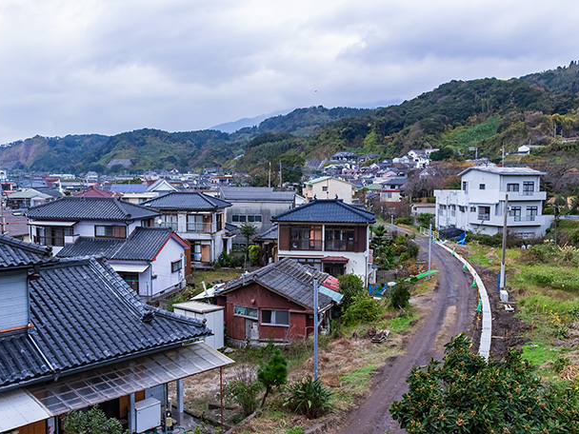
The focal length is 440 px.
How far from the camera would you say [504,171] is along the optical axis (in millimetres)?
39188

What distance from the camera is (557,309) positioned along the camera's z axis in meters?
16.6

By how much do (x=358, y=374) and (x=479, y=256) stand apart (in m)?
22.8

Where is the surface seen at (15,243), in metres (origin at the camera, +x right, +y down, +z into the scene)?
(-5.04, 0.48, 8.29)

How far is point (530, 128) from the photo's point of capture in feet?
245

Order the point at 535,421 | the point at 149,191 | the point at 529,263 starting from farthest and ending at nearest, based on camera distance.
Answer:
the point at 149,191
the point at 529,263
the point at 535,421

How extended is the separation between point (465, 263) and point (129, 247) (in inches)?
839

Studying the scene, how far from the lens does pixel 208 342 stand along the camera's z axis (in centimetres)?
1679

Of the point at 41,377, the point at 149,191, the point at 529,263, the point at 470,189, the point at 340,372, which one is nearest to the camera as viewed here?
the point at 41,377

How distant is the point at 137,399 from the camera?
9706mm

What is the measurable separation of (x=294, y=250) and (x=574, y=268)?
1518cm

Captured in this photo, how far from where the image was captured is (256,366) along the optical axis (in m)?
15.1

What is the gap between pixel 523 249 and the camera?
104 feet

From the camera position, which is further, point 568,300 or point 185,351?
point 568,300

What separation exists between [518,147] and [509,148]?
153 cm

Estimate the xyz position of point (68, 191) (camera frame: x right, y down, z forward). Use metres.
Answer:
(-36.85, -4.20, 74.82)

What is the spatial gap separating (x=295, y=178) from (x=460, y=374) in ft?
205

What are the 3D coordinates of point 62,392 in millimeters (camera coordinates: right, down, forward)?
(-3995, 3093, 7908)

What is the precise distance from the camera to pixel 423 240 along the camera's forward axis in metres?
40.3

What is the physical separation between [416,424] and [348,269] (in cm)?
1941

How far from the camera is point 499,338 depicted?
15.2m

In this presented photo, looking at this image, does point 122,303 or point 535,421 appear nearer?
point 535,421

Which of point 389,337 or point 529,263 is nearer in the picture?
point 389,337
